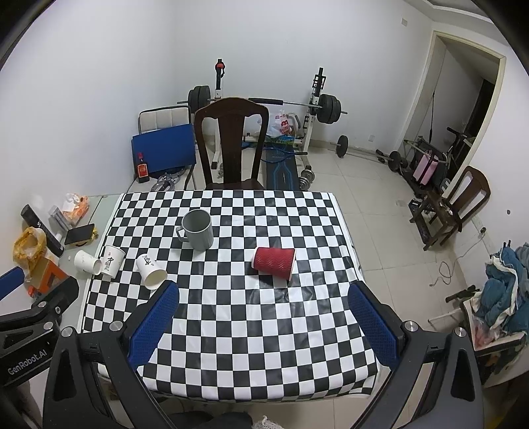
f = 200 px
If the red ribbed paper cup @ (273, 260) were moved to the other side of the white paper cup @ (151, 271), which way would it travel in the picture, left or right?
left
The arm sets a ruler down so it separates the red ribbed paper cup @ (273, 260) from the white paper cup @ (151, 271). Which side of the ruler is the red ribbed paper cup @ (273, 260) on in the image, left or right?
right
